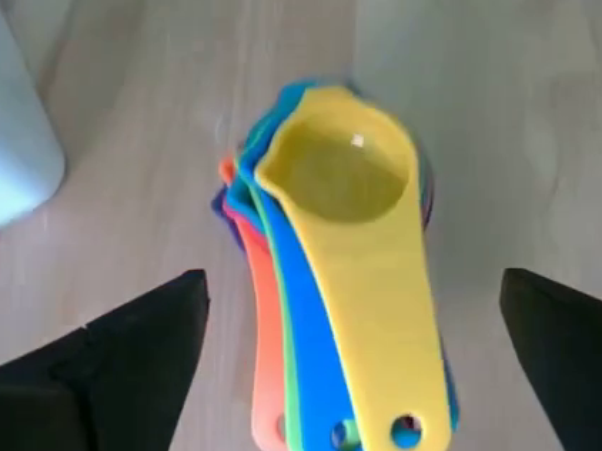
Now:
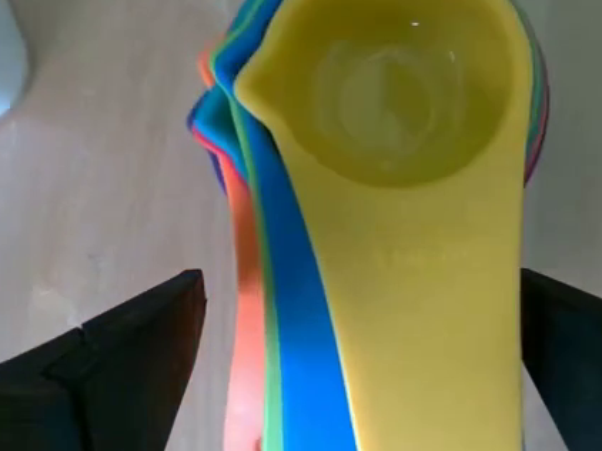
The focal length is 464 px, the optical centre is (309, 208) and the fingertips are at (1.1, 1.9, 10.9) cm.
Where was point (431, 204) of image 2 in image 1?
[368, 233]
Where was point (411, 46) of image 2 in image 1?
[351, 152]
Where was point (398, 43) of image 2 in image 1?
[343, 151]
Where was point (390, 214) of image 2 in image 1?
[351, 239]
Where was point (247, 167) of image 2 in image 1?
[263, 223]
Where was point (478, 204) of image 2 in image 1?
[393, 232]
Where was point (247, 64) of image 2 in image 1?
[260, 162]
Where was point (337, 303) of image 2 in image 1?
[326, 288]
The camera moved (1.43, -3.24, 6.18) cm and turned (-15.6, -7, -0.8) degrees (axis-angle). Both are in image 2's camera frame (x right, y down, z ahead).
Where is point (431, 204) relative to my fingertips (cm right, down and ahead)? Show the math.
Same point in image 1: (368, 233)
Lens distortion: small
With the camera's turn undone = (368, 233) rotated by (15.6, 7, 0.8) degrees = (430, 105)
Shift in y = 105 - 204 = -99 px
Pixels from centre = 105 - 208 = -103 px
Depth = (focal length * move down - pixels from centre * move ahead) / shift = (464 * (-3.24) - (-103) * 6.18) / (-99) = (-1503.36 - (-636.54)) / (-99) = -866.82 / (-99) = 8.8 cm
Right of the camera = (x - centre x) * depth / focal length = (431 - 309) * 8.8 / 464 = 2.3 cm
Down from the camera = (y - centre y) * depth / focal length = (204 - 208) * 8.8 / 464 = -0.1 cm
From the fingertips = (right, down, depth) - fingertips = (2.3, -0.1, 8.8) - (1.1, 1.9, 10.9) = (1.2, -2.0, -2.1) cm
Would closing now pinch that exact spot? no
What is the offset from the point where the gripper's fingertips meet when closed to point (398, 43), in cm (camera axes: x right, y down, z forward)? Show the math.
Same point in image 1: (343, 151)
Lens distortion: small, but the parallax is too slight for a reliable depth
Depth: about 11.0 cm
Right of the camera = (x - centre x) * depth / focal length = (398 - 309) * 11.0 / 464 = 2.1 cm
Down from the camera = (y - centre y) * depth / focal length = (43 - 208) * 11.0 / 464 = -3.9 cm
From the fingertips = (right, down, depth) - fingertips = (2.1, -3.9, 11.0) - (1.1, 1.9, 10.9) = (1.0, -5.8, 0.1) cm
Would closing now pinch that exact spot? no
